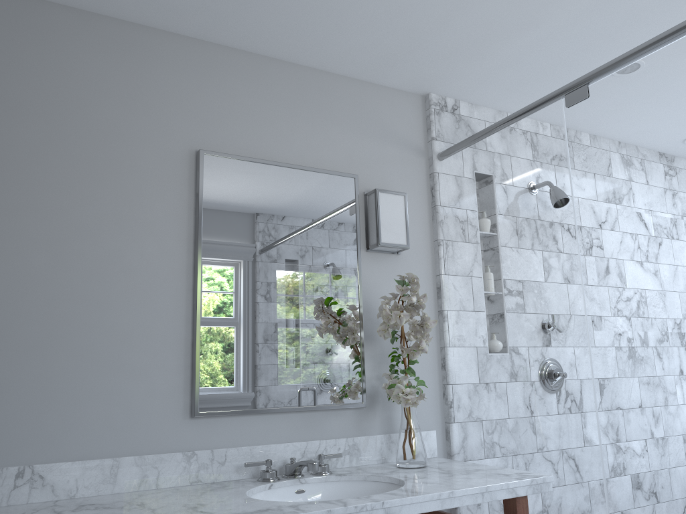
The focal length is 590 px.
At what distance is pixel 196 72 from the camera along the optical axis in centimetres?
232

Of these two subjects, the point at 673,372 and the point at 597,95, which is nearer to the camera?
the point at 673,372

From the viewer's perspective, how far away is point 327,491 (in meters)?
2.09

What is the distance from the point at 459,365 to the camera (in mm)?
5449

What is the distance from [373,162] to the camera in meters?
2.66

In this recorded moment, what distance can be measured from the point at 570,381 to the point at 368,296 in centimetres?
306

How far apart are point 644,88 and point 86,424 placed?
5784 millimetres

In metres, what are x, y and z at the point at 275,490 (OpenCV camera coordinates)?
(-0.23, 0.79, 2.00)

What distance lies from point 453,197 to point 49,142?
505cm

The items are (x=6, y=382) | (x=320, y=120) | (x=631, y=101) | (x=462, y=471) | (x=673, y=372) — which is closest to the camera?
(x=6, y=382)

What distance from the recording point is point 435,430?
8.37ft

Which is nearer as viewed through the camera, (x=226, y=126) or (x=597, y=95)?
(x=226, y=126)

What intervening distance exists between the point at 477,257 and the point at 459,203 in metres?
0.76

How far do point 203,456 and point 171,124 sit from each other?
1.21m

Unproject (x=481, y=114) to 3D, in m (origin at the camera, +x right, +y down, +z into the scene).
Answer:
(0.70, -0.72, 3.00)

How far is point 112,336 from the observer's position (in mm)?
1985

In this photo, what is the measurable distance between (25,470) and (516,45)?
236 cm

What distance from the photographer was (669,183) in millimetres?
5945

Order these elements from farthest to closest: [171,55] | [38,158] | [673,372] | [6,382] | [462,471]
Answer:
1. [673,372]
2. [171,55]
3. [462,471]
4. [38,158]
5. [6,382]

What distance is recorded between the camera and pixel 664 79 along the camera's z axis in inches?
221

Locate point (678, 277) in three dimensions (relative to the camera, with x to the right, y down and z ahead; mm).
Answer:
(3040, 185, 5387)

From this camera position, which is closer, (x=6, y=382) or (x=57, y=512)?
(x=57, y=512)

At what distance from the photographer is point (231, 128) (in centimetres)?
235
